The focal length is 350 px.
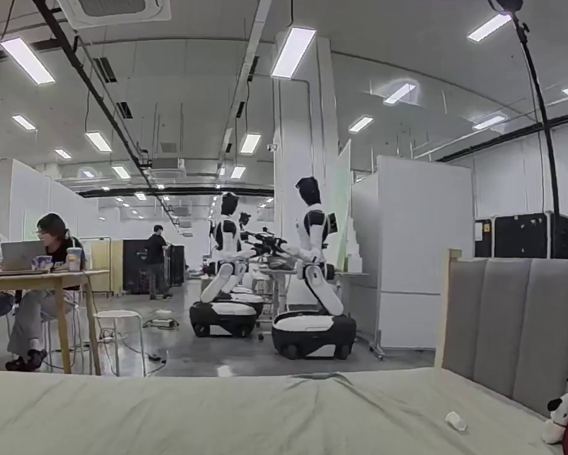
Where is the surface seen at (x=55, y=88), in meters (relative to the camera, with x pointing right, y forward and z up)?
(-4.653, 6.269, 3.346)

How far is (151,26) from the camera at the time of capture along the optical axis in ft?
17.64

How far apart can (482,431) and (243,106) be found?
25.465 ft

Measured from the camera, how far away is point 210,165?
29.307ft

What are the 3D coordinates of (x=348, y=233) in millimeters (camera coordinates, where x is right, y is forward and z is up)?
(681, 3741, -43)

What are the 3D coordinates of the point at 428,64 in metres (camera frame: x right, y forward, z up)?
(3.049, 6.637, 3.482)

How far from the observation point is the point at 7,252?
1671 millimetres

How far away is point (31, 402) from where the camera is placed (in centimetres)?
54.8

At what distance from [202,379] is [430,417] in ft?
1.89

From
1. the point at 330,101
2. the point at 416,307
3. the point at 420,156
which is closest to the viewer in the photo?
the point at 416,307

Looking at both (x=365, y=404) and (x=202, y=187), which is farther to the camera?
(x=202, y=187)

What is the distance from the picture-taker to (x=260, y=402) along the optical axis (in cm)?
69.9

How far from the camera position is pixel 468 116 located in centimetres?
780.0

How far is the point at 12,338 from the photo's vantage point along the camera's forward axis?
180.9 centimetres

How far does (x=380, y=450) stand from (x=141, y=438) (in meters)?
0.42

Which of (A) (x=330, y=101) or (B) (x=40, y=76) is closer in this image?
(B) (x=40, y=76)

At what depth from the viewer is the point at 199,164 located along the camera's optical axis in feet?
29.06

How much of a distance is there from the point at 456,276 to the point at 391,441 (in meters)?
0.62

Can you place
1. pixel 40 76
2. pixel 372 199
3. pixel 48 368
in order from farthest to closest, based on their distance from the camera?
pixel 40 76, pixel 372 199, pixel 48 368

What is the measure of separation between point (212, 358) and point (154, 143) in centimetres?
742.8

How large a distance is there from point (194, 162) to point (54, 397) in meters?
8.66

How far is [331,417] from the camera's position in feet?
2.09

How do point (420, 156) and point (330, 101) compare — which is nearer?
point (330, 101)
